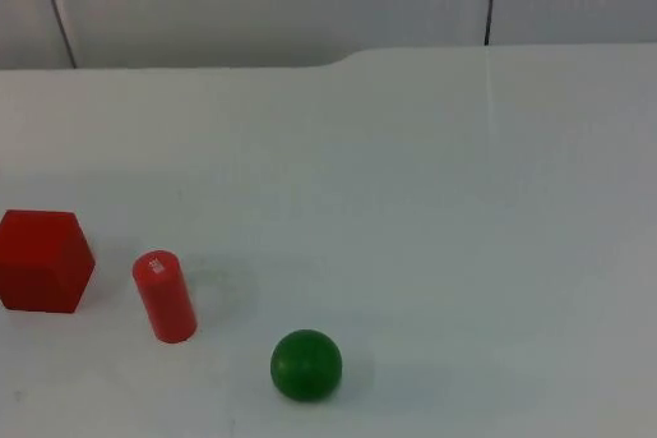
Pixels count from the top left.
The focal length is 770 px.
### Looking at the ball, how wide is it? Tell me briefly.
4.3 cm

